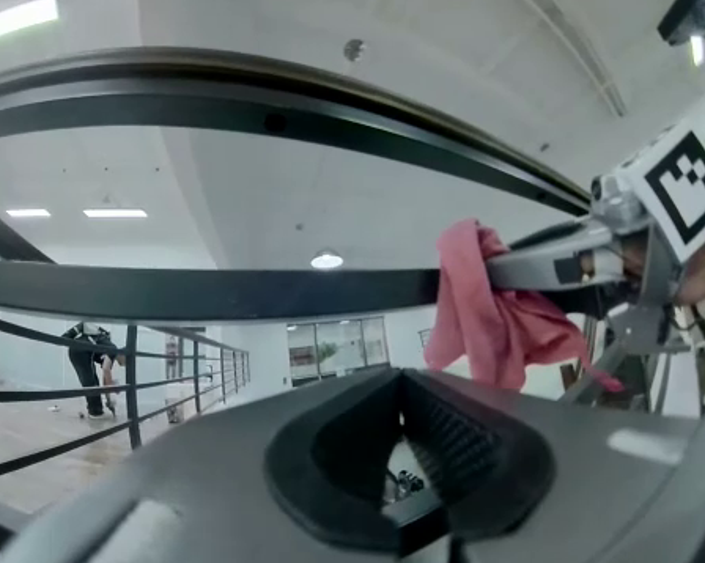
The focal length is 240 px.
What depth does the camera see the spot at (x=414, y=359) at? 7.70 meters
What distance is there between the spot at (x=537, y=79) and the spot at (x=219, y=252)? 4.69 meters
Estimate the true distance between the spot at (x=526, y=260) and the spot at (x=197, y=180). 2.36 meters
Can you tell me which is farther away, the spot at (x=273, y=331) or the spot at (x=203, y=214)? the spot at (x=273, y=331)
